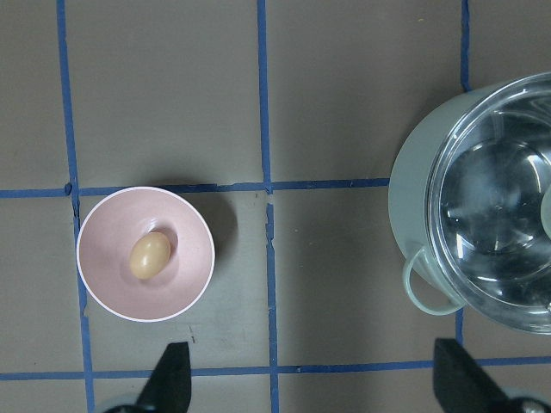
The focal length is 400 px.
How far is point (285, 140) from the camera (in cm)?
48.6
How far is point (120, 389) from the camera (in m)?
0.514
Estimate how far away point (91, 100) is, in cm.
47.9
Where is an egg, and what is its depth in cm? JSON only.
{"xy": [149, 256], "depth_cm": 46.5}
